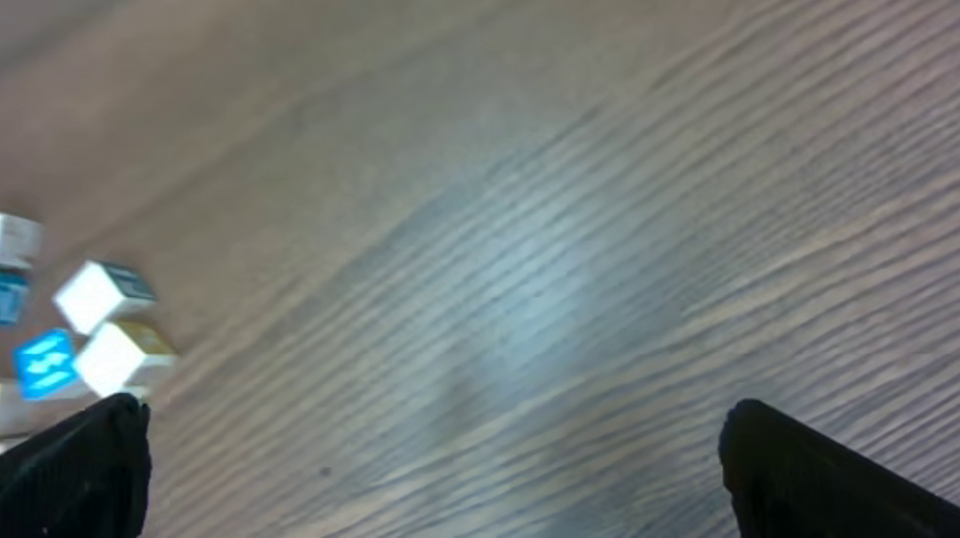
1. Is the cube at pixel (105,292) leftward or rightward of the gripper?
Left
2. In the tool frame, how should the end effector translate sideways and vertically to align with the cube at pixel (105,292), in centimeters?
Left 19.1 centimeters, down 9.8 centimeters
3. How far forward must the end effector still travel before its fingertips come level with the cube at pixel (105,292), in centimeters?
19.7 centimeters
